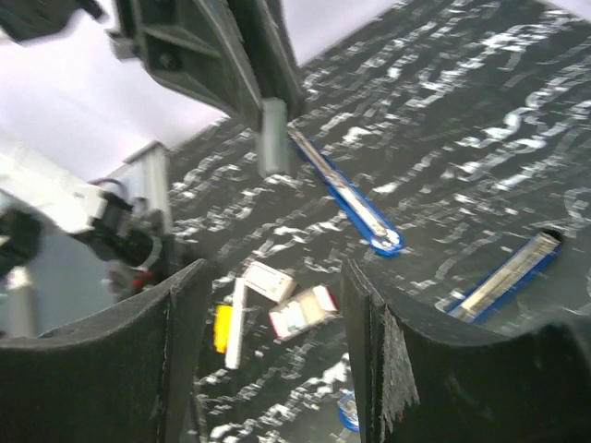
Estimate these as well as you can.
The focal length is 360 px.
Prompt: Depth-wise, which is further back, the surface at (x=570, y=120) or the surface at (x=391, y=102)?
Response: The surface at (x=391, y=102).

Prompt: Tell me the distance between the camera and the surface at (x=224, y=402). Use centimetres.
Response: Approx. 44.5 cm.

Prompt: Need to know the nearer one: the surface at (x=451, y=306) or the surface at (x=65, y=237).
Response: The surface at (x=451, y=306).

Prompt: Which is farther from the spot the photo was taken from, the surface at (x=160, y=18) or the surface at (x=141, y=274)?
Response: The surface at (x=141, y=274).

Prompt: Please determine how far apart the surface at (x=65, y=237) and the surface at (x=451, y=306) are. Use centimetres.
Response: Approx. 80.1 cm.

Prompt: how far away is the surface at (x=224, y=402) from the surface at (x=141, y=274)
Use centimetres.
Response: Approx. 27.5 cm.

